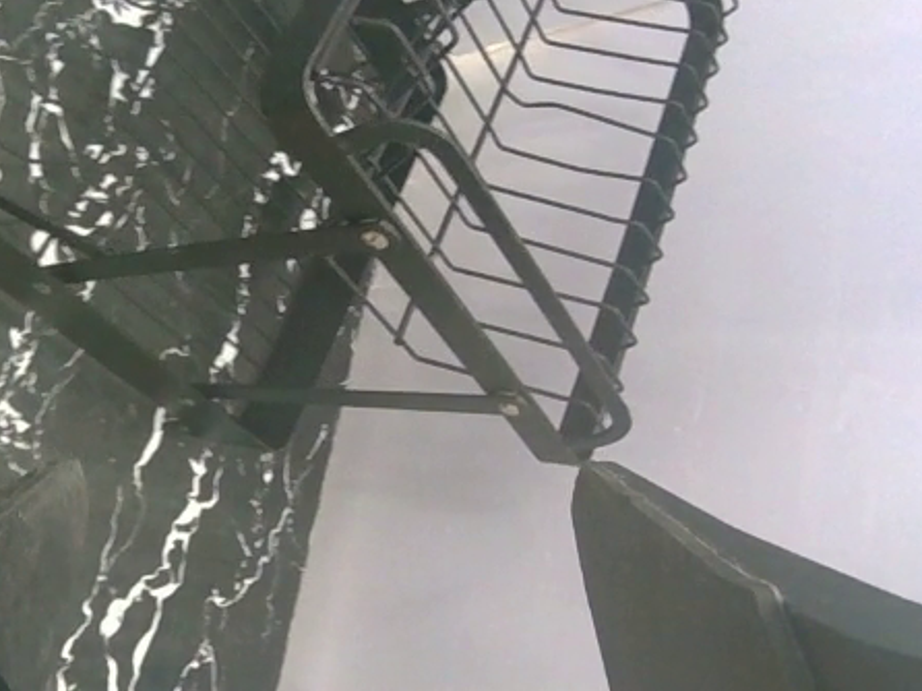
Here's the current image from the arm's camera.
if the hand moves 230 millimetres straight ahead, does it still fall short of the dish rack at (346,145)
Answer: no
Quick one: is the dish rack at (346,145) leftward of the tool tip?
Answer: no
